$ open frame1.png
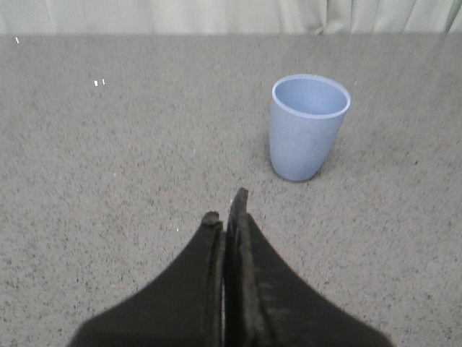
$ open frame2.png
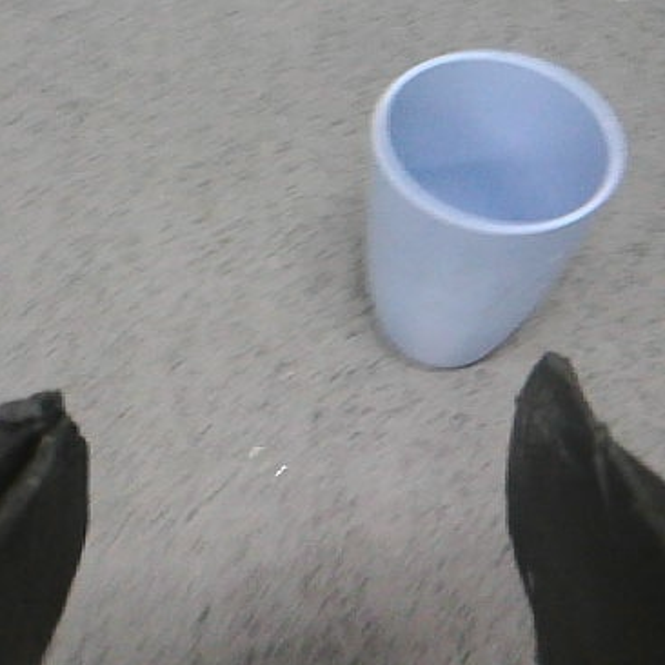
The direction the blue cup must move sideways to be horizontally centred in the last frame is left.
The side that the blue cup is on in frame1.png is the right.
